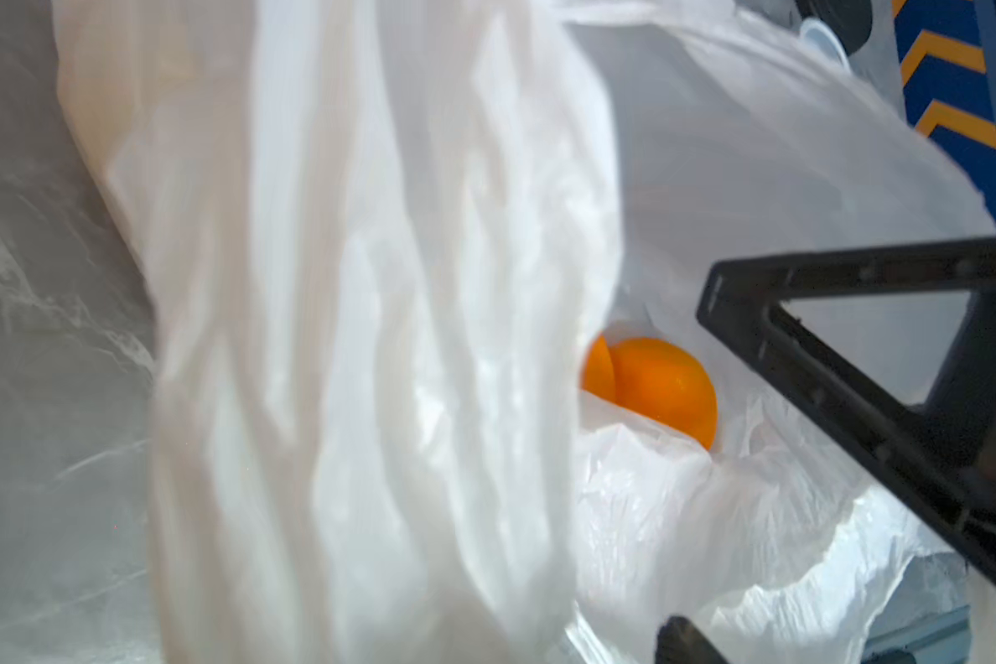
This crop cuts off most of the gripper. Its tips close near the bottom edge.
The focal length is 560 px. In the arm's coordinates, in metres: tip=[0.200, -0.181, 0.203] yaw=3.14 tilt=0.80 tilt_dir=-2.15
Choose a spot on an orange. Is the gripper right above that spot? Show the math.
Orange: at (662, 383)
Spot straight below the gripper: (456, 655)
Gap right in the picture ≈ 0.189 m
Gap up in the picture ≈ 0.059 m
Picture right, in the arm's axes = (cos(yaw), sin(yaw)) = (cos(3.14), sin(3.14)) = (-1.000, 0.002)
Picture up, in the arm's axes = (-sin(yaw), cos(yaw)) = (-0.002, -1.000)
Move = gap right · picture right + gap up · picture up = 0.189 · (-1.000, 0.002) + 0.059 · (-0.002, -1.000) = (-0.189, -0.059) m
New position = tip + move = (0.200, -0.181) + (-0.189, -0.059) = (0.011, -0.240) m
Length of the move = √((-0.189)² + (-0.059)²) = 0.198 m
Lined up (within 0.02 m)? 0.198 ≥ 0.02, so no
